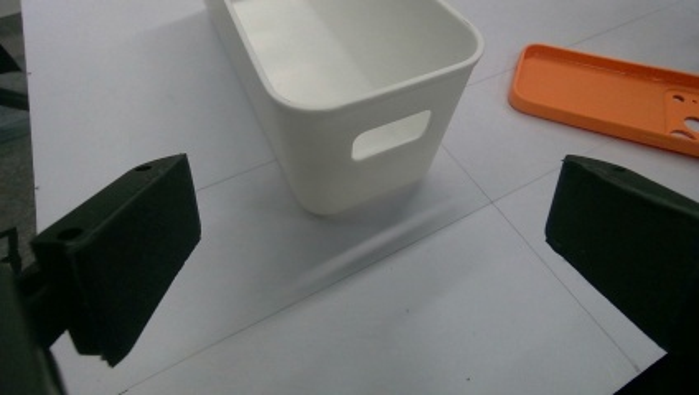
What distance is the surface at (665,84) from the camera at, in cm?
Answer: I'd estimate 27.6 cm.
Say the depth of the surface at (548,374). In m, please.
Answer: Somewhere near 0.168 m.
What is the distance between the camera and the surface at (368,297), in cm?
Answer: I'd say 18.8 cm.
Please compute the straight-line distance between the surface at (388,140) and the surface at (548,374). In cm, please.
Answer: I get 15.9 cm.
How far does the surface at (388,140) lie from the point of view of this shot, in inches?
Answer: 9.6 in or so.
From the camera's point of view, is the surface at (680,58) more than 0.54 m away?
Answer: Nope
